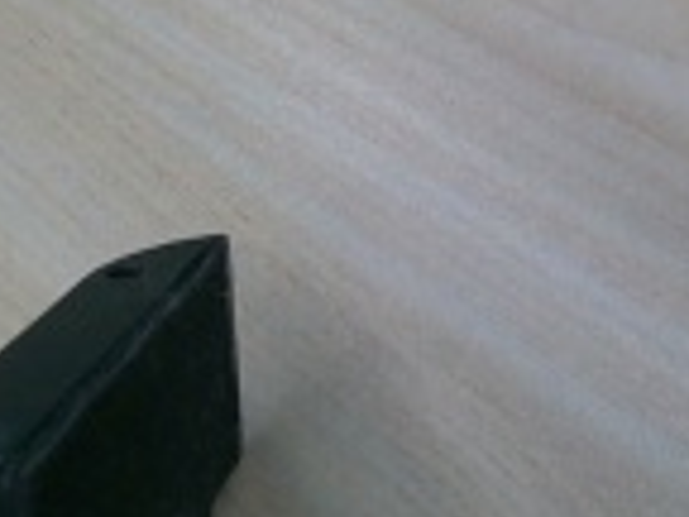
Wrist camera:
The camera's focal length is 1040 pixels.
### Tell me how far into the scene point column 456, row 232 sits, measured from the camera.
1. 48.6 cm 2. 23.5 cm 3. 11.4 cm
3. 11.4 cm

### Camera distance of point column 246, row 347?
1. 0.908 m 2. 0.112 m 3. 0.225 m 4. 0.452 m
2. 0.112 m

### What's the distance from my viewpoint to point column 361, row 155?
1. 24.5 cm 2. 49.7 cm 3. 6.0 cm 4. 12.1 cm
4. 12.1 cm

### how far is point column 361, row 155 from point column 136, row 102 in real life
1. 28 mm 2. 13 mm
1. 28 mm

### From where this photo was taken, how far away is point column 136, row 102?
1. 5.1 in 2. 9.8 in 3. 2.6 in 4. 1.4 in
1. 5.1 in

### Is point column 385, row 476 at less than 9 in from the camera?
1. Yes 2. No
1. Yes

